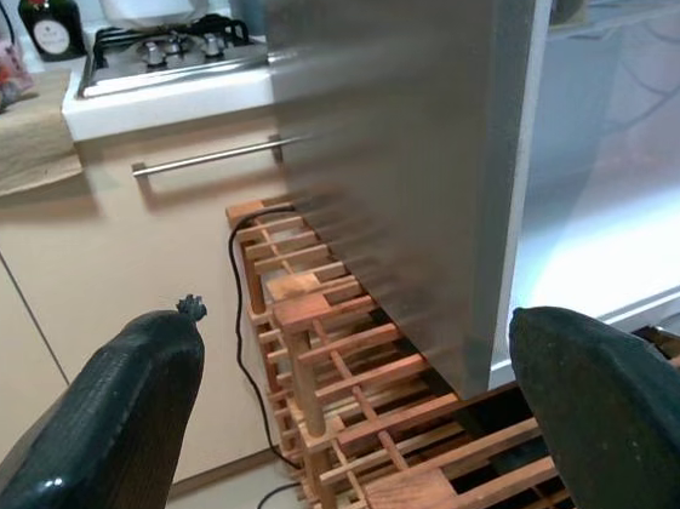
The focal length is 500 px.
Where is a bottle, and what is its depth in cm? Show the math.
Pixel: (49, 11)
Edge pixels: (25, 25), (79, 17)
Size in the image = √((79 - 25)² + (25 - 17)²) = 55 px
Real size ≈ 9.7 cm
Depth = focal length × real size / size in the image = 500 × 9.7 / 55 = 88.2 cm
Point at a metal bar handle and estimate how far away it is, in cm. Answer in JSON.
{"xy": [142, 171], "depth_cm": 61.7}
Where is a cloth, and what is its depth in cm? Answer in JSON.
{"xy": [18, 150], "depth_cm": 55.3}
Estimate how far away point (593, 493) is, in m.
0.076
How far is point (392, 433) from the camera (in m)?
0.361
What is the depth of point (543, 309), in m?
0.094
